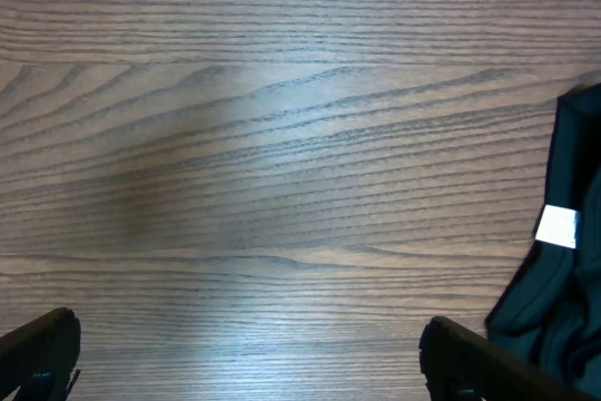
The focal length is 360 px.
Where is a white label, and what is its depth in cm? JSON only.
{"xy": [559, 217], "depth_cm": 25.7}
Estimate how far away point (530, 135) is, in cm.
24.6
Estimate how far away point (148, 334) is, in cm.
25.6
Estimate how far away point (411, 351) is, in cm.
27.3
